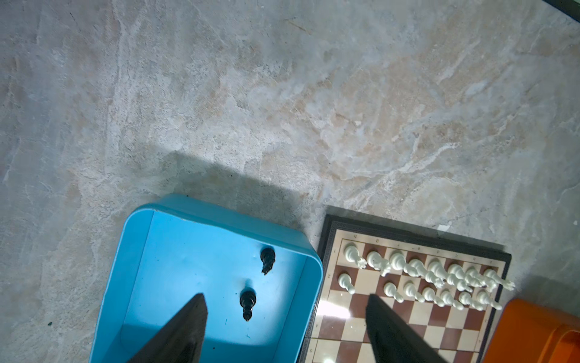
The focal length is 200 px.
Operator: If this photo were flipped top-to-bottom, on which side would the board at (454, 330) appear, right or left?
Robot: Right.
Operator: To blur out the part of the shallow blue plastic square tray at (190, 247) for privacy, which half of the image should I blur, left or right?
Robot: Left.
